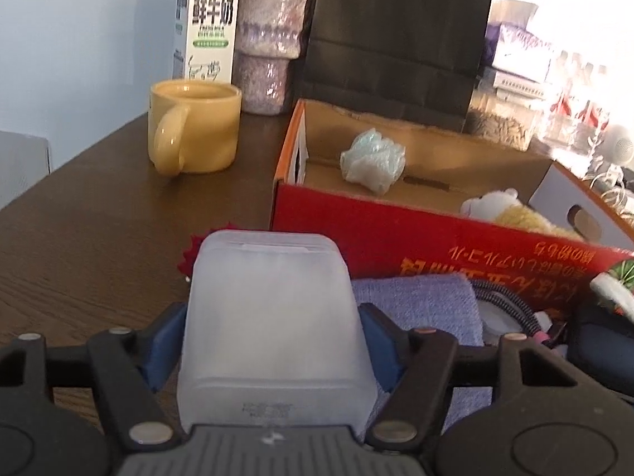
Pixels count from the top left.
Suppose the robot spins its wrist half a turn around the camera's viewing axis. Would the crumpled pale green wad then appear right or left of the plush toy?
right
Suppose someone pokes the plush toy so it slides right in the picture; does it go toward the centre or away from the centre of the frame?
away from the centre
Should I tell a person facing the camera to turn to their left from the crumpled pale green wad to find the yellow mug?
no
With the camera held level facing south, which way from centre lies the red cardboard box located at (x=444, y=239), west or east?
west
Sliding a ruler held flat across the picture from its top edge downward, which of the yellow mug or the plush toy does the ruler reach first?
the yellow mug
